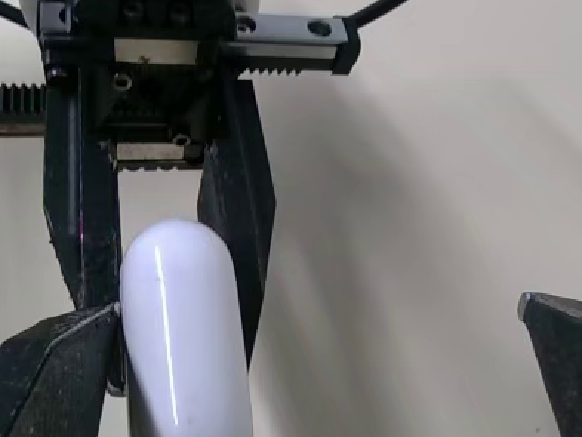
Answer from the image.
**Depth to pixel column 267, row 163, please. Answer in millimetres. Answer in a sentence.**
The depth of pixel column 267, row 163 is 138 millimetres.

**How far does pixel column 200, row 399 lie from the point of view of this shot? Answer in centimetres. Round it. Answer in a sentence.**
Looking through the camera, pixel column 200, row 399 is about 8 centimetres away.

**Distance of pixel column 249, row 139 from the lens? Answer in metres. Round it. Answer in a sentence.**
From the lens, pixel column 249, row 139 is about 0.14 metres away.

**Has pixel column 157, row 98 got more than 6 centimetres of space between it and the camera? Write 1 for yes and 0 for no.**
1

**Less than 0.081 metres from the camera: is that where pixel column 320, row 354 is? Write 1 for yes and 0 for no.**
0

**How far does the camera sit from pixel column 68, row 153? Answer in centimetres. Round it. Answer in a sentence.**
The camera is separated from pixel column 68, row 153 by 13 centimetres.

